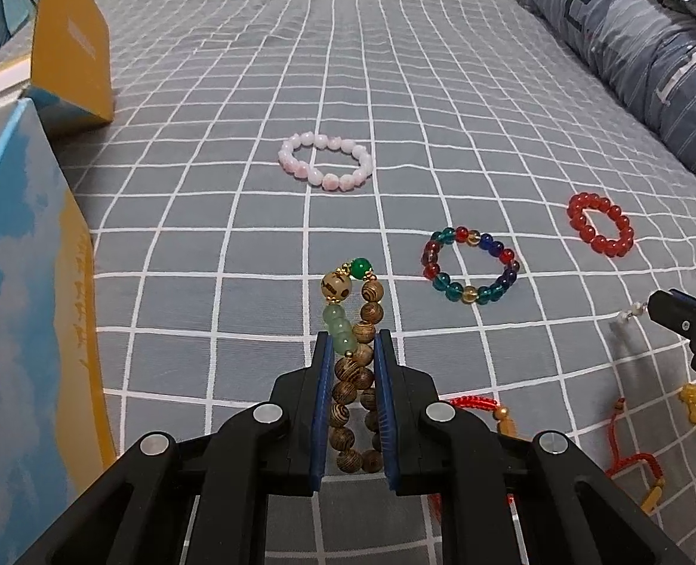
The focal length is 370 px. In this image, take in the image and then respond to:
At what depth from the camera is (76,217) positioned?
0.593 ft

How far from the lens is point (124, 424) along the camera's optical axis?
0.153 meters

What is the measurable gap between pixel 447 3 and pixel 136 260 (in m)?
0.843

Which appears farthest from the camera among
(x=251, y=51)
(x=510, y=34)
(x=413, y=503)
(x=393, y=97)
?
(x=510, y=34)

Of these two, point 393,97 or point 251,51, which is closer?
point 393,97

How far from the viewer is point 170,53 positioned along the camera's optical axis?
0.416 m

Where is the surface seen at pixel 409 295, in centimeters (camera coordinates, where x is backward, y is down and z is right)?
(-21.1, 0.7, 3.5)

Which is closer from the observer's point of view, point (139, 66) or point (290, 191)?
point (290, 191)

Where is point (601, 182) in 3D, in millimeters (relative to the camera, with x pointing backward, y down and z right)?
(-312, -102, 271)

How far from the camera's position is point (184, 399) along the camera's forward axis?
165 mm

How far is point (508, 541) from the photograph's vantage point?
4.3 centimetres

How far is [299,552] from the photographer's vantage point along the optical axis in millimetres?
128

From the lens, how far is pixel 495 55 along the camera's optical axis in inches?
20.37

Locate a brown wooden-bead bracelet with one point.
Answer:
(355, 373)

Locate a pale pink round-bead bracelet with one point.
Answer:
(326,161)

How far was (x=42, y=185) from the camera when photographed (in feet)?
0.439

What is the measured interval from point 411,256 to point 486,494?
18.2cm

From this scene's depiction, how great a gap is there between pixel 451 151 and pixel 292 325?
21.8cm

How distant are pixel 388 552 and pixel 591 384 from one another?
6.11 inches
